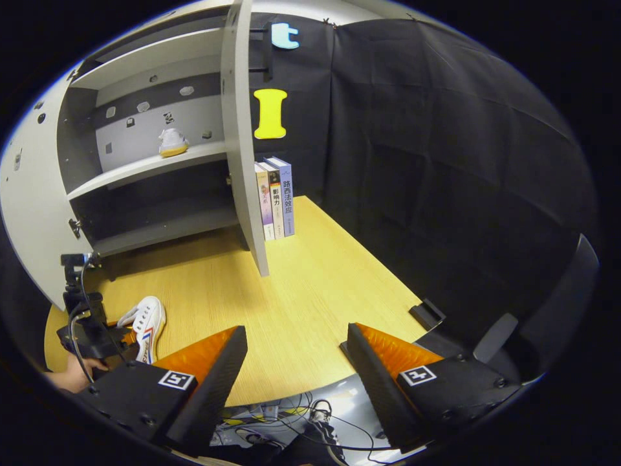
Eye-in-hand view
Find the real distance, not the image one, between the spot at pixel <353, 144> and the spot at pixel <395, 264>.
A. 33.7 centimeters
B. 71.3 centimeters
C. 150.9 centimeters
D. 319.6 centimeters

B.

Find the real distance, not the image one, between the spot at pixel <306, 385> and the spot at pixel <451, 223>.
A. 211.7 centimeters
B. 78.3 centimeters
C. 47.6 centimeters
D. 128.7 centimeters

B.

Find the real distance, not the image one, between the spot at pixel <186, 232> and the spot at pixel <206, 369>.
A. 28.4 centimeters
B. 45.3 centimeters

B.

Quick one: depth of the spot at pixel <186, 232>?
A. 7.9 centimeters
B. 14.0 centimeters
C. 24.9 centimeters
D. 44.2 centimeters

D.

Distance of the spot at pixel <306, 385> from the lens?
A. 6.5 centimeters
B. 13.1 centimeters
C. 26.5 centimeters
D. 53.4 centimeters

C.

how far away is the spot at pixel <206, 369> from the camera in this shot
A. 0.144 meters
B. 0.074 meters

B.

